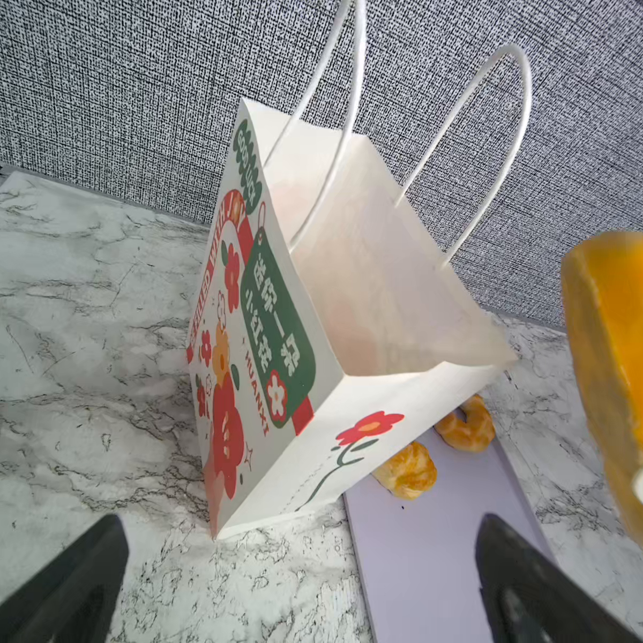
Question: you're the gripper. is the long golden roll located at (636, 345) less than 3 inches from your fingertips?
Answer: no

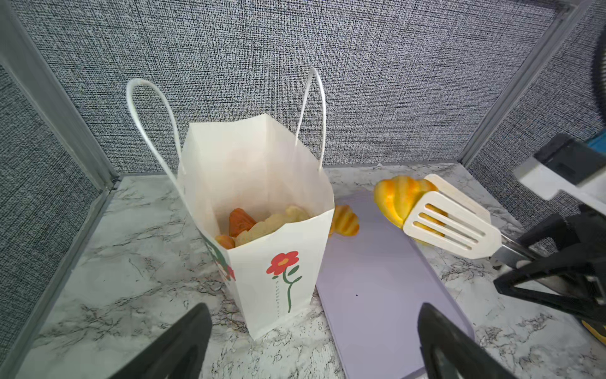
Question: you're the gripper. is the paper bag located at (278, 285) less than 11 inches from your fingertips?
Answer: yes

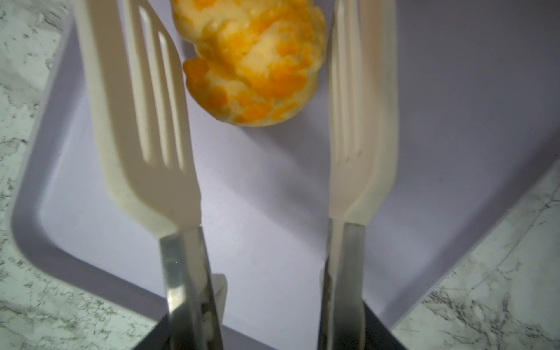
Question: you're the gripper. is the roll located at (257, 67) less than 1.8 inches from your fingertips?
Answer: no

